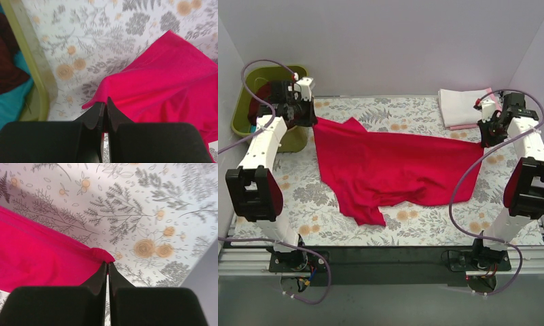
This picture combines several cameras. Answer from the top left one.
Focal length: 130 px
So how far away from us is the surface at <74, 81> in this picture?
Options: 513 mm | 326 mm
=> 326 mm
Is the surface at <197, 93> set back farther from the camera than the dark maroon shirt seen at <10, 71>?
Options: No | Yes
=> Yes
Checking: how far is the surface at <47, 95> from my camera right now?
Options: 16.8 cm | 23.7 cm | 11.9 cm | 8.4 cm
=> 16.8 cm
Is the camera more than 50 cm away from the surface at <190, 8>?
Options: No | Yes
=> No
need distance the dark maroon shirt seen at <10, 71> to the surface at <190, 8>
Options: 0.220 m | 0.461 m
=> 0.461 m
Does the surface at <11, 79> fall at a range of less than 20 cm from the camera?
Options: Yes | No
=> No
